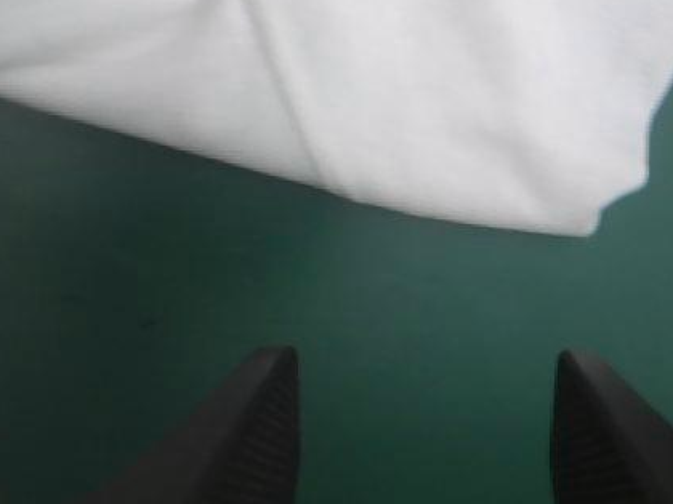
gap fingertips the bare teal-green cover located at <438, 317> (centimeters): 10.3
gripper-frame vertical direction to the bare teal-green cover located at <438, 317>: down
